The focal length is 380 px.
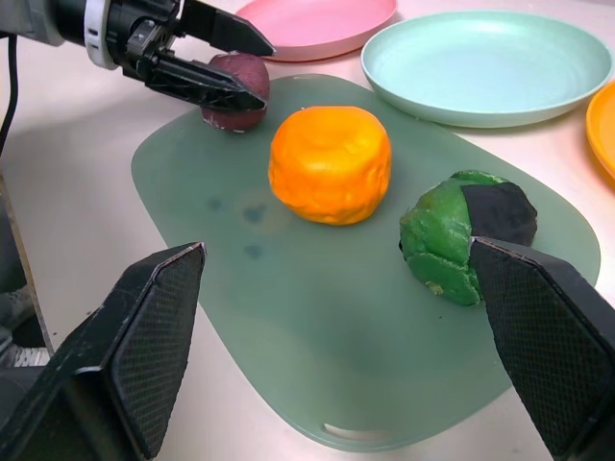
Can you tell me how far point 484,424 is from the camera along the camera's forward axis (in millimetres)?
149

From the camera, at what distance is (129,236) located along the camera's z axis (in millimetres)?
251

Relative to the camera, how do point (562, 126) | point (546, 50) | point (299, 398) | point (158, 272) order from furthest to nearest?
1. point (546, 50)
2. point (562, 126)
3. point (299, 398)
4. point (158, 272)

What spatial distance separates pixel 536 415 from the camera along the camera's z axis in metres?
0.073

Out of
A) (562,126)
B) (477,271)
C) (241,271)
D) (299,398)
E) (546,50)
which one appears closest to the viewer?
(477,271)

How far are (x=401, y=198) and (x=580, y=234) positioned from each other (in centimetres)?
9.9

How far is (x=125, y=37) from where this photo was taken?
0.253m

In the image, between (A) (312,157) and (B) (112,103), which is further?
(B) (112,103)

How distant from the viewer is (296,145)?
19.9cm

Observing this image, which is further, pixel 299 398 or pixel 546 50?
pixel 546 50

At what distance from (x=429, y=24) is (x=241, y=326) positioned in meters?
0.363

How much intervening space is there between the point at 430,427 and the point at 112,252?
0.207 meters

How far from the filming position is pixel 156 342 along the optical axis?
0.068m

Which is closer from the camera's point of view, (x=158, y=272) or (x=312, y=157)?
(x=158, y=272)

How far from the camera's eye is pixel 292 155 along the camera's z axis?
0.197m

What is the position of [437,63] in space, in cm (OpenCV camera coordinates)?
(12.6, -15.6, 35.2)

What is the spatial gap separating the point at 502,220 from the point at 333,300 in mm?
88

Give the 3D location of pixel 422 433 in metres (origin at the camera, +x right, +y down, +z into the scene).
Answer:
(0.048, 0.081, 0.150)

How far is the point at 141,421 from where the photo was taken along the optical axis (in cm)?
6.3

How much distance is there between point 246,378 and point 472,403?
0.098 metres

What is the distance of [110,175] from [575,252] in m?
0.320

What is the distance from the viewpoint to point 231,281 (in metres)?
0.214

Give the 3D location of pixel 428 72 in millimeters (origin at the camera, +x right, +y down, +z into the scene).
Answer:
(115, -144, 344)
